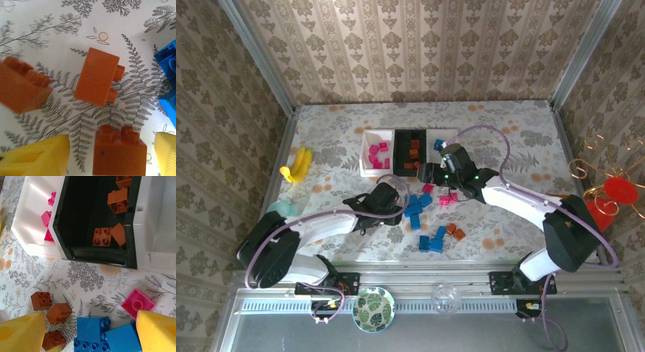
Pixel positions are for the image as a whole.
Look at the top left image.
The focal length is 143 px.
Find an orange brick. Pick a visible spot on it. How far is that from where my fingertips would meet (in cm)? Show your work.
Where the fingertips would meet: pixel (112, 140), depth ≈ 9.4 cm
Orange brick: pixel (119, 157), depth ≈ 8.2 cm
Forward = object depth - fingertip depth = 8.2 - 9.4 = -1.2 cm
Right of the fingertips ≈ 0.4 cm
Down from the fingertips ≈ 0.6 cm
Straight-line distance = √(forward² + right² + down²) = √((-1.2)² + 0.4² + 0.6²) = 1.4 cm
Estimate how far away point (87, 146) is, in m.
0.112
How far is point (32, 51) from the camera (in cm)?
11.2
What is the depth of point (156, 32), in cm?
12.0
